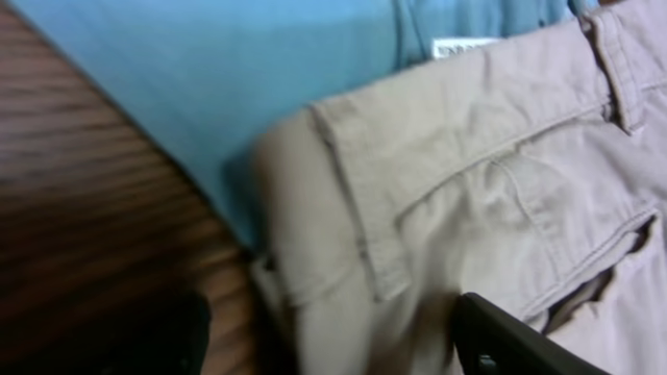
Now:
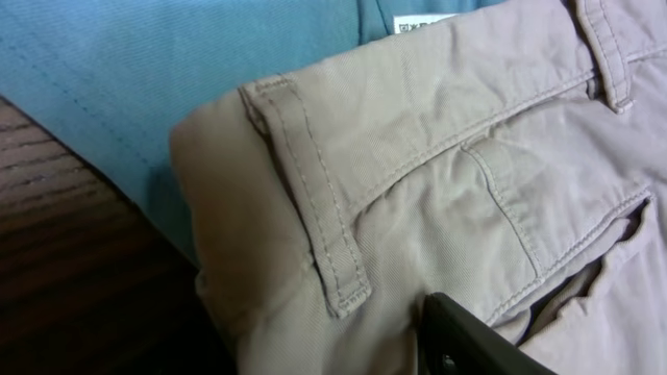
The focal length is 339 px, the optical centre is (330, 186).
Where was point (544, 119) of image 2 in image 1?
[564, 138]
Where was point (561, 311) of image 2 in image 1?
[574, 313]
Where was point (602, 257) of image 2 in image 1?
[613, 267]
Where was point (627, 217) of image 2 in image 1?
[636, 231]
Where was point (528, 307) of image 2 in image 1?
[547, 307]
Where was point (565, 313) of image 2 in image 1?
[578, 315]
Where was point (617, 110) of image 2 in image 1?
[630, 133]
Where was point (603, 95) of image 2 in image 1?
[618, 119]
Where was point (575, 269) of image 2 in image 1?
[589, 276]
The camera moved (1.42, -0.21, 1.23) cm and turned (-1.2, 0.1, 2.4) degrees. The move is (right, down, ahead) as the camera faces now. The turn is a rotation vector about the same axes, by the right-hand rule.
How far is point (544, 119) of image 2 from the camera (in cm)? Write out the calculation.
Same point in image 1: (564, 138)
Lens distortion: small
With the camera's turn undone = (564, 138) rotated by (1.2, -0.1, -2.4) degrees = (562, 121)
Shift in x = 562 - 544 = 18 px
Pixels from centre = 562 - 330 = 232 px
Depth = (focal length × move right - pixels from centre × move ahead) / shift = (339 × 1.42 - 232 × 1.23) / 18 = (481.38 - 285.36) / 18 = 196.02 / 18 = 10.9 cm
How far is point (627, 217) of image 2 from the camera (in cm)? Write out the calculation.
Same point in image 1: (636, 231)
Lens distortion: small
With the camera's turn undone = (636, 231) rotated by (1.2, -0.1, -2.4) degrees = (636, 211)
Shift in x = 636 - 627 = 9 px, too small to triangulate
Estimated depth ≈ 13.0 cm
